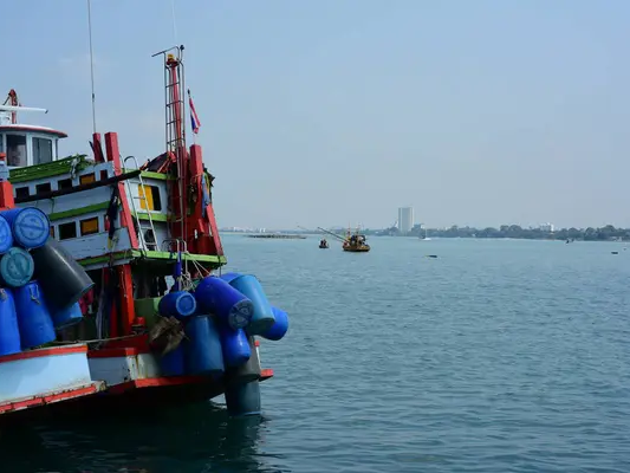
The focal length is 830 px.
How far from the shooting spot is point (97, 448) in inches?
589

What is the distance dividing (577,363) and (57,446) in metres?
16.4

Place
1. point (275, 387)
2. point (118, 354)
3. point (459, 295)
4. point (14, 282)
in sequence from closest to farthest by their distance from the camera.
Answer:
1. point (14, 282)
2. point (118, 354)
3. point (275, 387)
4. point (459, 295)

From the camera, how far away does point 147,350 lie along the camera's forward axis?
1551 centimetres

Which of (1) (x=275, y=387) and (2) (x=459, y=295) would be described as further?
(2) (x=459, y=295)

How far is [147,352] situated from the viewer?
15522mm

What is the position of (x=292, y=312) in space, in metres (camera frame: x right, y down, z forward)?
(-1.08, 3.67, 40.20)

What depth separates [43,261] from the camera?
13.1 metres

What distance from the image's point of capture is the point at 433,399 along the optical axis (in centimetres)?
1999

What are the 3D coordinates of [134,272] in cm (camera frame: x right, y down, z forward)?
(-382, 76, 1768)

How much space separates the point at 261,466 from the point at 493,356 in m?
14.1

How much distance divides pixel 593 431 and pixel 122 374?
9.44m

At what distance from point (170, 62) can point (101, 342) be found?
6404 mm

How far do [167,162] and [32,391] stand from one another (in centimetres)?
654

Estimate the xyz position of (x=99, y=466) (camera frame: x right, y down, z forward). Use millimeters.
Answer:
(-3596, 3843, 13979)

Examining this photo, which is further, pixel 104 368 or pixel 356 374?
pixel 356 374

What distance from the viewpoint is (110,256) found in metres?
16.5

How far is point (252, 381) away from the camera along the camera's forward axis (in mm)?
16731

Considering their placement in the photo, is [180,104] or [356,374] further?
[356,374]

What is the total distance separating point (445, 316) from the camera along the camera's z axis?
39882 mm

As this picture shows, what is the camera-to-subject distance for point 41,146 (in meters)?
20.5

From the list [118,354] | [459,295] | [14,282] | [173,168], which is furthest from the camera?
[459,295]

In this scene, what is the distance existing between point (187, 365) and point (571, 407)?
9148mm
